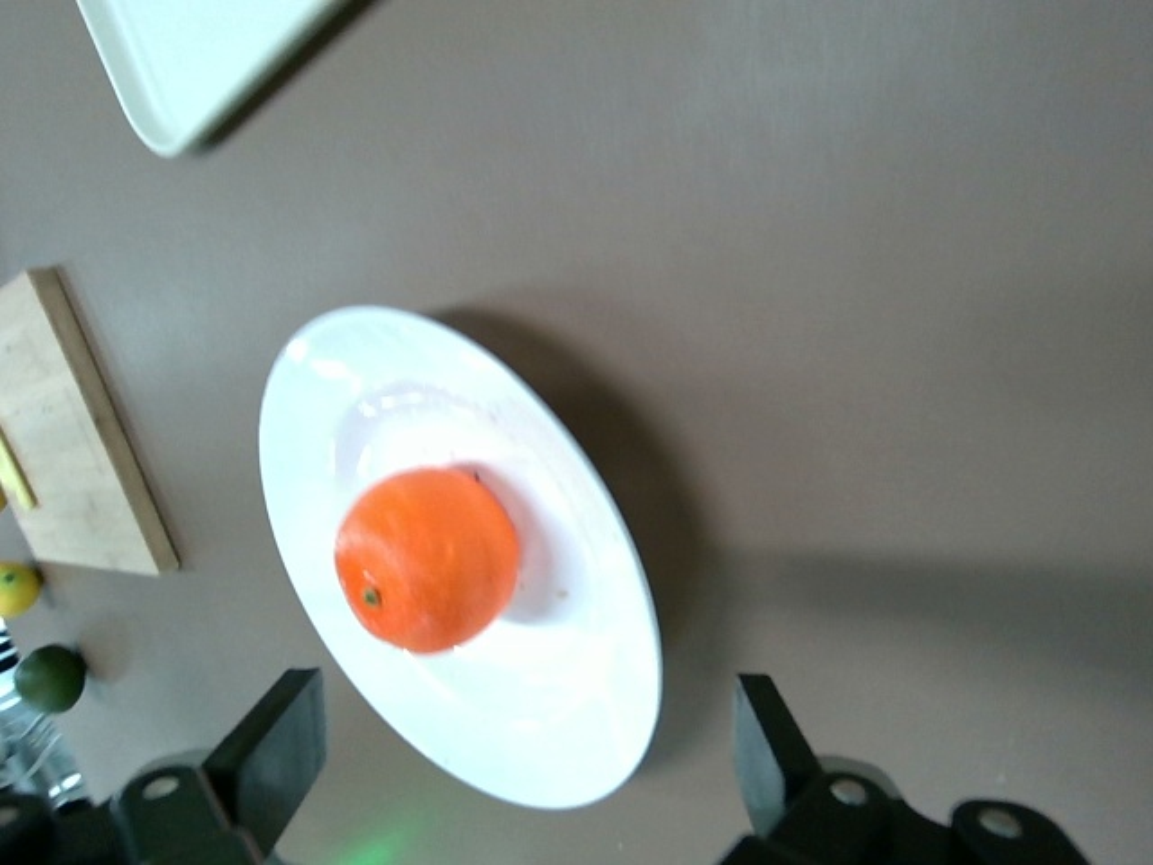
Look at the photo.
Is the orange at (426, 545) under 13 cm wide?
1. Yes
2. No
1

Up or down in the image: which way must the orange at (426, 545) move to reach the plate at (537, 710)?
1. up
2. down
2

